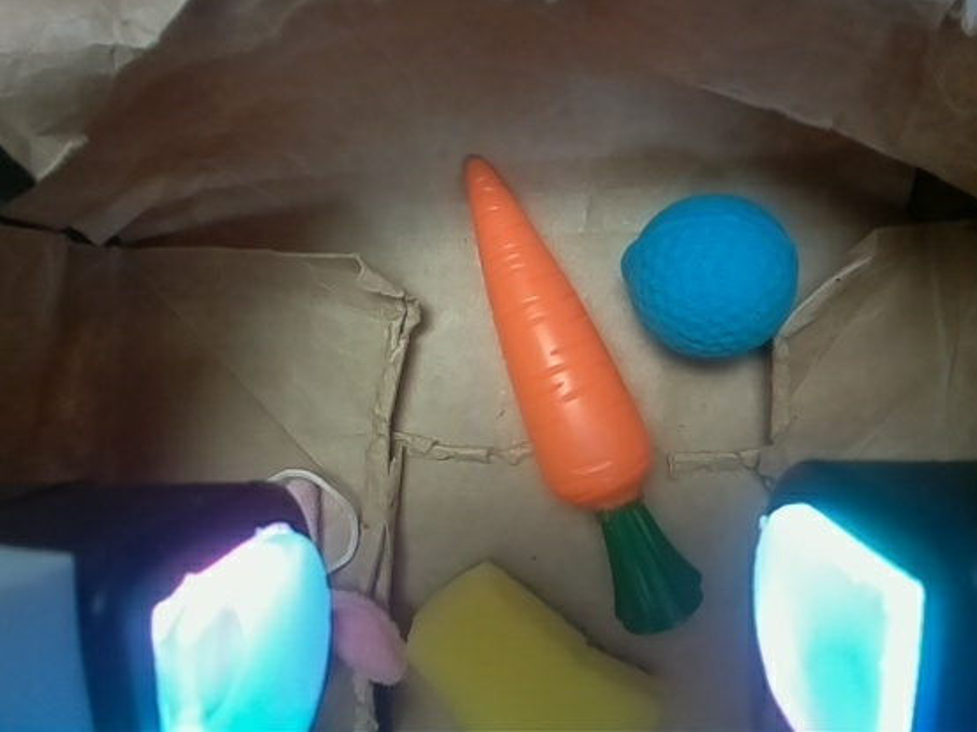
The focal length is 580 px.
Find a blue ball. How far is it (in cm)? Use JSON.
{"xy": [713, 272], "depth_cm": 13.4}
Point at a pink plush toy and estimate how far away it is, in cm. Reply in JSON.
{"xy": [372, 635], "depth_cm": 13.6}
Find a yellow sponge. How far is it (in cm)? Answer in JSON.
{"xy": [521, 662], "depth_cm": 13.1}
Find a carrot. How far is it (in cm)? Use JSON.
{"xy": [561, 339], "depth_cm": 14.5}
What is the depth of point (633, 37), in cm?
11.5
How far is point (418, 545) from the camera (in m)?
0.16
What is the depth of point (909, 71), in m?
0.09
